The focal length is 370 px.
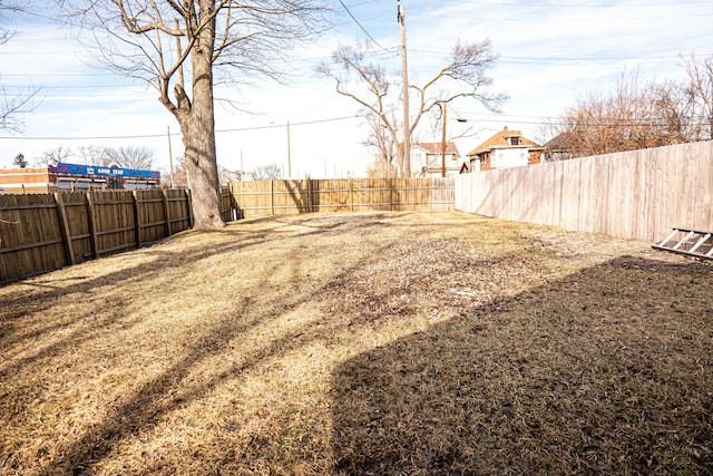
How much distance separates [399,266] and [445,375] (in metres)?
3.46

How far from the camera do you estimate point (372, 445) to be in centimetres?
223

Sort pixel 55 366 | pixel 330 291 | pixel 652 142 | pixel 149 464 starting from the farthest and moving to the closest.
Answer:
pixel 652 142, pixel 330 291, pixel 55 366, pixel 149 464

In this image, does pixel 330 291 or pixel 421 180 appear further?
pixel 421 180

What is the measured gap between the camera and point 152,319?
453cm

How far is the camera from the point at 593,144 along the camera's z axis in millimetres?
18578

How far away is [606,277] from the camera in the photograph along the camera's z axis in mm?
5176

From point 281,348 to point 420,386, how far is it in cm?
143

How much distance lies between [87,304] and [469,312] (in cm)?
508

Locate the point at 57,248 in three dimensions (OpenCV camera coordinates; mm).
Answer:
(-6173, 207, 7680)

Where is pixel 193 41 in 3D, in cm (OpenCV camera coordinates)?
(-458, -550, 1044)

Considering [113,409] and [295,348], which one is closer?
[113,409]

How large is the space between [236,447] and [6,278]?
6982 millimetres

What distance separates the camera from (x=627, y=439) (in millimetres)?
2125

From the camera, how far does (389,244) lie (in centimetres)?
823

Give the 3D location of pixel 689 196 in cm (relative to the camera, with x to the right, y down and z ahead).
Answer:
(566, -70, 634)

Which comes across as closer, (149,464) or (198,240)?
(149,464)

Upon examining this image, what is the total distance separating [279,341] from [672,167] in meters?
7.46

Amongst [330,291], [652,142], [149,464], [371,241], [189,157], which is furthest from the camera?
[652,142]

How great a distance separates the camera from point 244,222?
14562 millimetres

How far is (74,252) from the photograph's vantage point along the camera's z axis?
8.01 m

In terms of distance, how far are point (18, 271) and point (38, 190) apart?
21.9 meters

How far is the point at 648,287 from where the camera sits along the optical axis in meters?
4.64
